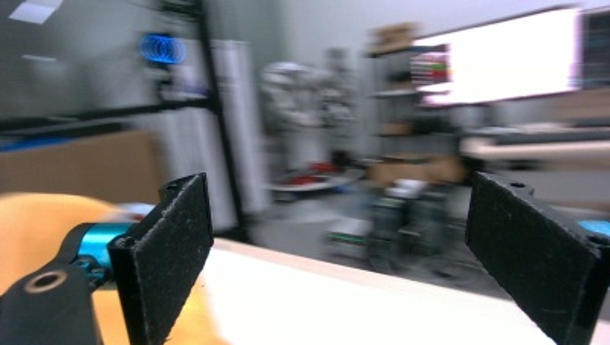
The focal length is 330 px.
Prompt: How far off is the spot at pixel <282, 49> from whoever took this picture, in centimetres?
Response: 353.0 cm

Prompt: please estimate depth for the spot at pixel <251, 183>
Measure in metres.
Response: 2.618 m

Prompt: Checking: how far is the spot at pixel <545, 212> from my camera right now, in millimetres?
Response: 75 mm

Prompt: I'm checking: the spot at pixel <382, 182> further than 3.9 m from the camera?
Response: no

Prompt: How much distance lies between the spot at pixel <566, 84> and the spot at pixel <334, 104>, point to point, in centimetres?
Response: 202.2 cm

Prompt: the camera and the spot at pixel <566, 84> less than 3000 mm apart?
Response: yes

